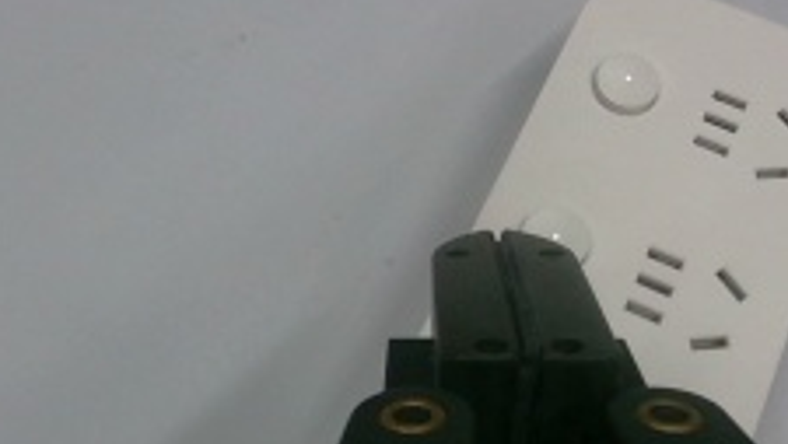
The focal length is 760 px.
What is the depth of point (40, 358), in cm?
18.3
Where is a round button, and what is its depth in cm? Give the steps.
Pixel: (628, 82)
Endpoints: (604, 61), (651, 108)
Size in pixels = √((651 - 604)² + (108 - 61)²) = 66 px
Actual size ≈ 1.5 cm
Distance = focal length · actual size / size in pixels = 760 · 1.5 / 66 = 17.3 cm
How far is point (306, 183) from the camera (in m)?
0.198
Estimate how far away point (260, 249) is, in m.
0.192
